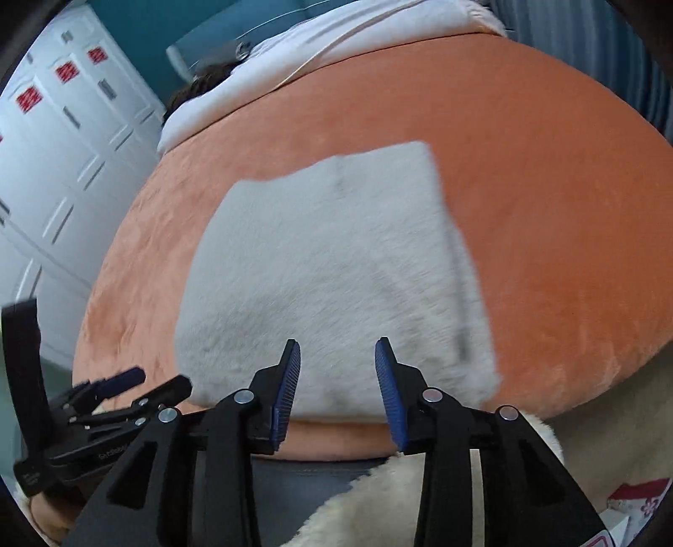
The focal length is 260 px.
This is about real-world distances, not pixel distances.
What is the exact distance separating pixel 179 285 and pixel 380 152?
1.112 ft

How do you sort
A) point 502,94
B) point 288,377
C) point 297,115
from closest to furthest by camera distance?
point 288,377
point 502,94
point 297,115

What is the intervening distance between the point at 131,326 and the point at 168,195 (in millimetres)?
406

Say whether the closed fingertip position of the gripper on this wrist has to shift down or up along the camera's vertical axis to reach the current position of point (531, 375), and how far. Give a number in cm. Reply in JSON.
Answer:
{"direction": "down", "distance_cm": 3.2}

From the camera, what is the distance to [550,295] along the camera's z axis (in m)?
0.172

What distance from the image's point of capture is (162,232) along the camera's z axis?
474 mm

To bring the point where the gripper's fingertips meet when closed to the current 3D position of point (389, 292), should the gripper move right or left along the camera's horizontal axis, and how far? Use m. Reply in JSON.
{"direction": "right", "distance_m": 0.032}

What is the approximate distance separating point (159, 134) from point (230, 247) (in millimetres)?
2183

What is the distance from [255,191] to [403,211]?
7.13 inches

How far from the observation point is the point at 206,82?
33.08 inches

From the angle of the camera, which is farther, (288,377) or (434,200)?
(434,200)

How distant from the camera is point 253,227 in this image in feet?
0.826

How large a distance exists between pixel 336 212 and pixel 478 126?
29.5cm

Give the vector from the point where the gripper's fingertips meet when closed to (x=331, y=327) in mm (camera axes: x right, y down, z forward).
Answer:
(-6, -9, 40)

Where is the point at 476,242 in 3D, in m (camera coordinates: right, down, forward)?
(0.130, -0.040, 0.221)

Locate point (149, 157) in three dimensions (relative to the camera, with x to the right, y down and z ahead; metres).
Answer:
(-1.426, -0.961, 1.404)

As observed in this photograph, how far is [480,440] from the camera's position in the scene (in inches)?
2.38

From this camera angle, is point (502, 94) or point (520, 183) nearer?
point (520, 183)

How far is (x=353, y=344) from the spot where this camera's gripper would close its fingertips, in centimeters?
2.9

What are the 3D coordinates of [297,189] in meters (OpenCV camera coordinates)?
(-0.044, -0.102, 0.264)

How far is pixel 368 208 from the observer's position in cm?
21.6

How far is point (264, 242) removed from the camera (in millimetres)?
236

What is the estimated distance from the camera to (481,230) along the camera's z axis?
22.5 centimetres

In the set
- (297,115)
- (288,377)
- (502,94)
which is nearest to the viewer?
(288,377)

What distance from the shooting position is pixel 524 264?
0.636ft

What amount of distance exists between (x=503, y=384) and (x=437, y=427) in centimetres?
14.0

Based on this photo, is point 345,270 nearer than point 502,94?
Yes
